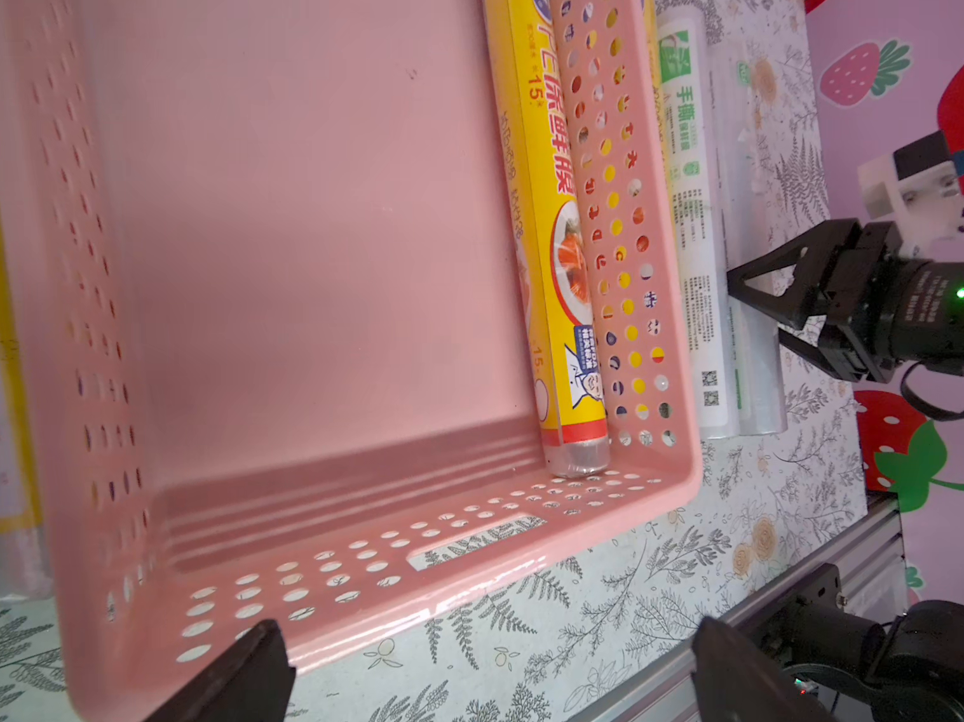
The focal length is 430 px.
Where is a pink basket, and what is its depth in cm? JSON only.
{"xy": [247, 163], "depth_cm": 20.2}
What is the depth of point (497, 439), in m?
0.262
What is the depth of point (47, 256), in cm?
11.0
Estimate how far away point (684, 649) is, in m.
0.332
